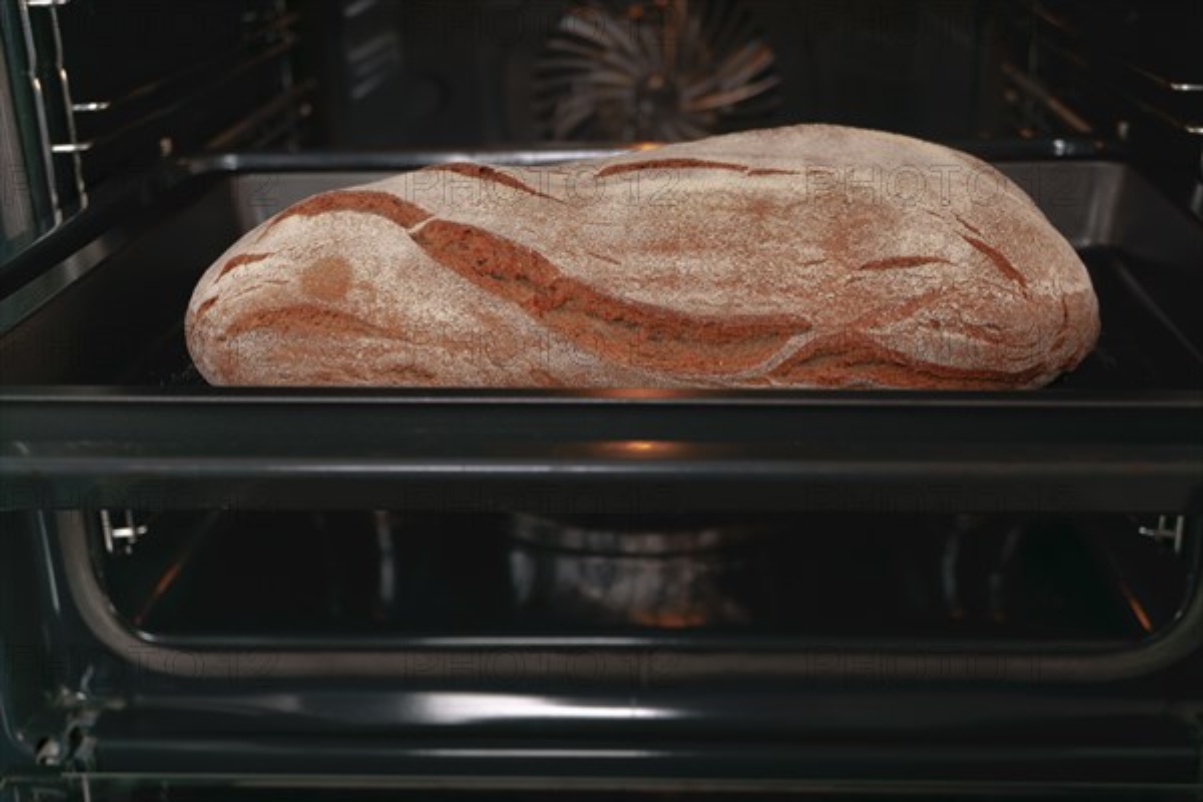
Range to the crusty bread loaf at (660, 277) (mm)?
about 793 millimetres
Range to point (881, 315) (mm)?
about 788 millimetres
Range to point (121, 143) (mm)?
about 942 millimetres
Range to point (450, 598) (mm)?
about 854 millimetres
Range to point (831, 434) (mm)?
about 699 millimetres
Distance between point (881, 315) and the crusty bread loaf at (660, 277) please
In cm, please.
about 8.4 centimetres
